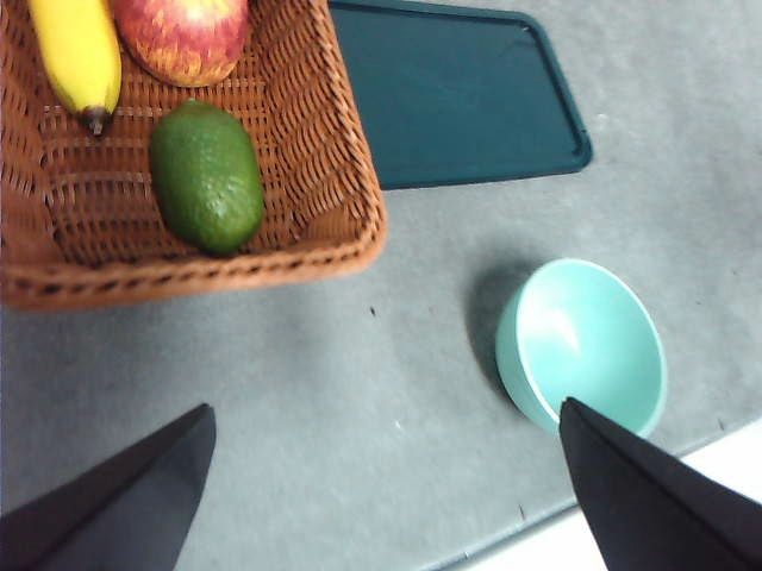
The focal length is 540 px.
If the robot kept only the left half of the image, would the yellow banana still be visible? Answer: yes
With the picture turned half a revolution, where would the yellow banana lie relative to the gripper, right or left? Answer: right
